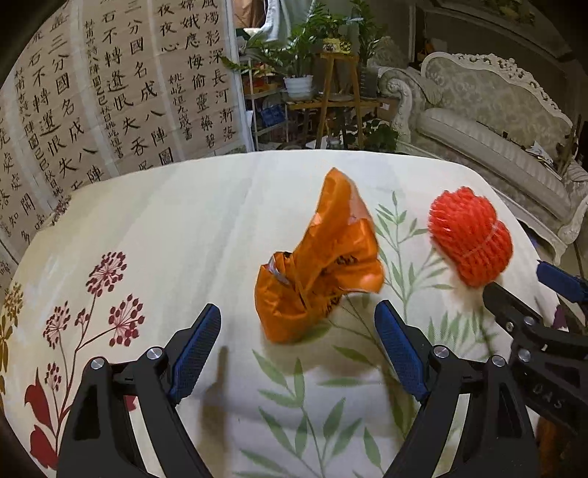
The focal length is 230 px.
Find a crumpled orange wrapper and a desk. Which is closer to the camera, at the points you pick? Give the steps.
Crumpled orange wrapper: at (323, 265), depth ≈ 10.6 cm
Desk: at (184, 221), depth ≈ 19.2 cm
Comparison: 10.6 < 19.2
Closer: crumpled orange wrapper
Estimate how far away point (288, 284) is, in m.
0.107
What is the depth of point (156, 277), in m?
0.151
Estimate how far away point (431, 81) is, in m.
1.293
